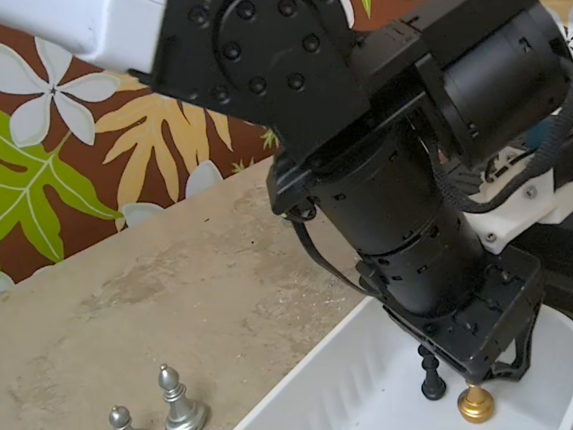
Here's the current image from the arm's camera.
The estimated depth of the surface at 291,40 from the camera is 18.0 cm.
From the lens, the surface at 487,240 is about 26.7 cm away.
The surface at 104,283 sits 63.0 cm from the camera.
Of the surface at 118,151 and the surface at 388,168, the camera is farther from the surface at 118,151.
